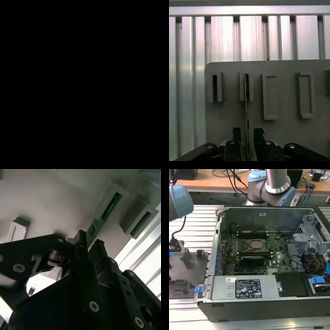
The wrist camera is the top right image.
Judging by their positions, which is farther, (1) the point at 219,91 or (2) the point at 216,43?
(2) the point at 216,43

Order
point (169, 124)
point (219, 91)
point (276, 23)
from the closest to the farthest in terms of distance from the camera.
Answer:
point (219, 91)
point (169, 124)
point (276, 23)

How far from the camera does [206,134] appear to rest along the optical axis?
0.554 ft

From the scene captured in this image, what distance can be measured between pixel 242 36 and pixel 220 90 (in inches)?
3.29

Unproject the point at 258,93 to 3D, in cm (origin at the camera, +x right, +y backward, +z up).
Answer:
(1.1, -17.3, -1.6)

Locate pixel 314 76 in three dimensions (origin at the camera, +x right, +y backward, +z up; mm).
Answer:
(86, -183, 6)

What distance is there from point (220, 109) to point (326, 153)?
150 millimetres

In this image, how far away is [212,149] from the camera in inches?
3.76

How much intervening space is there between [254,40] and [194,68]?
9.2 centimetres

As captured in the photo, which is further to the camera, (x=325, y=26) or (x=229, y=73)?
(x=325, y=26)

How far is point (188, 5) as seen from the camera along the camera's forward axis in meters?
0.178

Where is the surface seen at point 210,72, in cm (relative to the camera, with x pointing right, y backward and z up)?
(-4.4, -14.9, 0.9)

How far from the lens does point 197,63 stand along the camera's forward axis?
0.581 ft

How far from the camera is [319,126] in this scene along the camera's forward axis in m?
0.181

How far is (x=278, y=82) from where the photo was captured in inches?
6.97

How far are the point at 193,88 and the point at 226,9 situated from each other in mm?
119

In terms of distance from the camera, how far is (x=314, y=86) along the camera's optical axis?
0.172 metres

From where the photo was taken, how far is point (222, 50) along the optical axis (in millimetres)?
181

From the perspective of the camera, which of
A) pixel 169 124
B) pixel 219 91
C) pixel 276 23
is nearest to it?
pixel 219 91

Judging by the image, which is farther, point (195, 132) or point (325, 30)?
point (325, 30)

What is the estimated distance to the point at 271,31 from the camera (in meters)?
0.189

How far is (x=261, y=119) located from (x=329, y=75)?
104mm

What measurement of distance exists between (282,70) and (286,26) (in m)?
0.065
